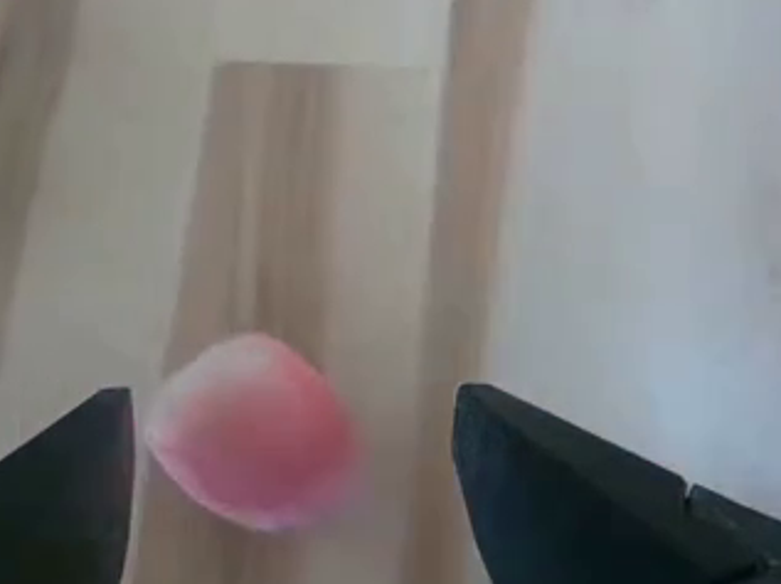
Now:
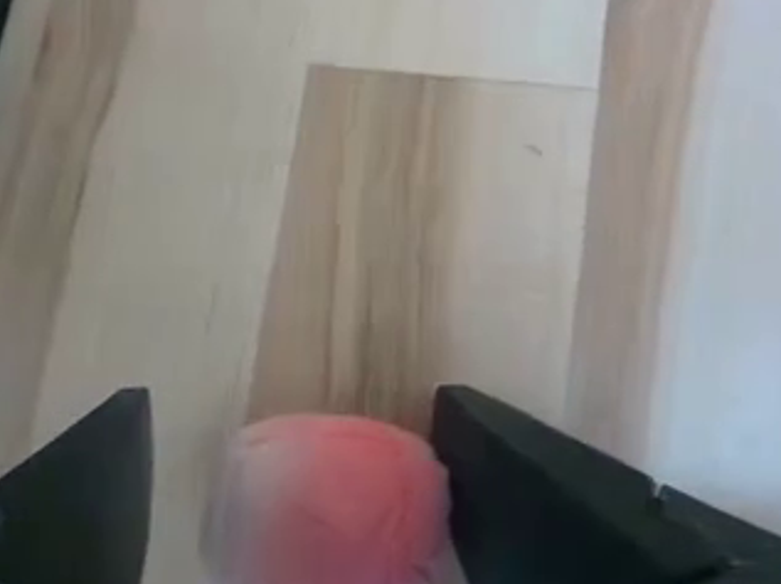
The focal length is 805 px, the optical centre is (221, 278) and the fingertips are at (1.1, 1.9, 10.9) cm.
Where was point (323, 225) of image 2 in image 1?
[229, 198]
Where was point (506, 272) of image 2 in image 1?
[374, 234]
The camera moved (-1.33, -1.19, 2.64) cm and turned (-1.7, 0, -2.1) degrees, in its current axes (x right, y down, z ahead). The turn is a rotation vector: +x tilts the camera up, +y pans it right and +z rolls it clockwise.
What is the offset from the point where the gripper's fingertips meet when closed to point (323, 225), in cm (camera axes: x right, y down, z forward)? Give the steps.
In image 1: (229, 198)
Lens distortion: small
Corrected for the turn = (229, 198) rotated by (1.7, 0, 2.1) degrees = (232, 174)
Disparity in x = 232 − 323 = -91 px
Pixels from centre = 232 − 221 = 11 px
Depth = (focal length × move right − pixels from centre × move ahead) / disparity = (805 × (-1.33) − 11 × 2.64) / (-91) = (-1070.65 − 29.04) / (-91) = -1099.69 / (-91) = 12.1 cm
Right of the camera = (x − centre x) × depth / focal length = (323 − 221) × 12.1 / 805 = 1.5 cm
Down from the camera = (y − centre y) × depth / focal length = (225 − 278) × 12.1 / 805 = -0.8 cm
Offset = (right, down, depth) − fingertips = (1.5, -0.8, 12.1) − (1.1, 1.9, 10.9) = (0.4, -2.7, 1.2) cm
Is that point where the fingertips would close? no
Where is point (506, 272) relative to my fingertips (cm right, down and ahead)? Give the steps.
In image 1: (374, 234)
Lens distortion: small
Corrected for the turn = (374, 234) rotated by (1.7, 0, 2.1) degrees = (376, 216)
Disparity in x = 376 − 506 = -130 px
Pixels from centre = 376 − 221 = 155 px
Depth = (focal length × move right − pixels from centre × move ahead) / disparity = (805 × (-1.33) − 155 × 2.64) / (-130) = (-1070.65 − 409.2) / (-130) = -1479.85 / (-130) = 11.4 cm
Right of the camera = (x − centre x) × depth / focal length = (506 − 221) × 11.4 / 805 = 4.0 cm
Down from the camera = (y − centre y) × depth / focal length = (272 − 278) × 11.4 / 805 = -0.1 cm
Offset = (right, down, depth) − fingertips = (4.0, -0.1, 11.4) − (1.1, 1.9, 10.9) = (2.9, -2.0, 0.5) cm
Is that point where the fingertips would close? maybe
